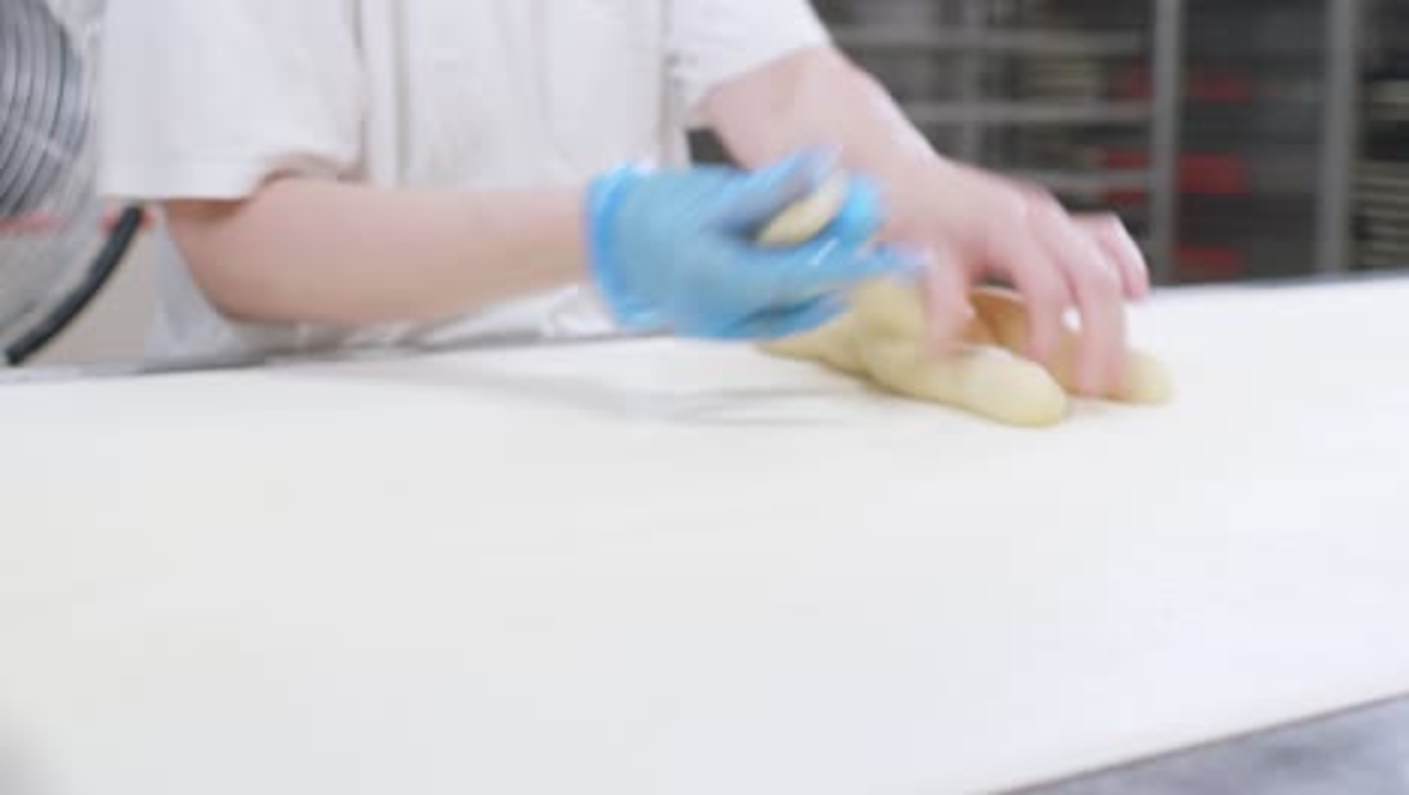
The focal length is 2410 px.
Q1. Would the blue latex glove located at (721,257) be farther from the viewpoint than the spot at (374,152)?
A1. Nope.

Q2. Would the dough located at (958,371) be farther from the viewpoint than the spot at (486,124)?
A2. Nope.

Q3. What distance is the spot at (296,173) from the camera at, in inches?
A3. Approximately 58 in.

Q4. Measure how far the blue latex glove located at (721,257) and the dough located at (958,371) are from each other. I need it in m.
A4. Straight line: 0.16 m.

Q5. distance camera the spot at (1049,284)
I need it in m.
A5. Around 1.31 m.

